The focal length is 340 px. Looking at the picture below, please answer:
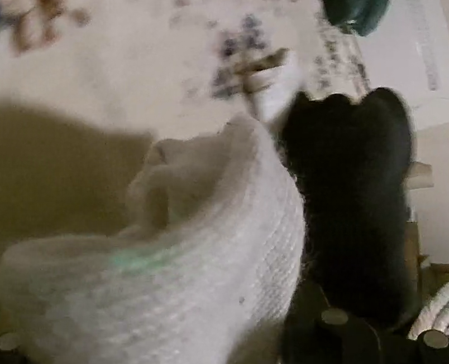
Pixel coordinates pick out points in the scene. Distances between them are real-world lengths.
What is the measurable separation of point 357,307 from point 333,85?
556 mm

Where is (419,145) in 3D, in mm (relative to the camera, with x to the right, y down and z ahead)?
(1079, -189, 1652)

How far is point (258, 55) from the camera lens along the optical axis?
1.398 ft

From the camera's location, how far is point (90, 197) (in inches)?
7.92

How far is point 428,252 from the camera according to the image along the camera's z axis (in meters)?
2.026

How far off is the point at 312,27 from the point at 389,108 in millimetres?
378

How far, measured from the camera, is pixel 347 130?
1.229ft

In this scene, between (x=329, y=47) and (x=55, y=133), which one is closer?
(x=55, y=133)

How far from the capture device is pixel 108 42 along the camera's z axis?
22.3cm

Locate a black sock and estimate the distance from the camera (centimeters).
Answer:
(356,202), 36.5 centimeters

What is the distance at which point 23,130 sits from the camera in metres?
0.166

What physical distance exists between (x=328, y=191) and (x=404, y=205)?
0.111 m

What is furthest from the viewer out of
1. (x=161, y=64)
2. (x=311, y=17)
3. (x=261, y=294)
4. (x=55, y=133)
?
(x=311, y=17)

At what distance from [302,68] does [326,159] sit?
28.5 cm

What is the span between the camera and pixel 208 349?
70 mm

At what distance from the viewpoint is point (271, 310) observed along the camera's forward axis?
86 millimetres

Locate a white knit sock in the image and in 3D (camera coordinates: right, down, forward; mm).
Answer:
(195, 286), at (-6, 21, 67)

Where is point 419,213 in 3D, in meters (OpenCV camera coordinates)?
(1.229, 0.212, 1.891)

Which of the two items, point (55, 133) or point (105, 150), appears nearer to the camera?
point (55, 133)
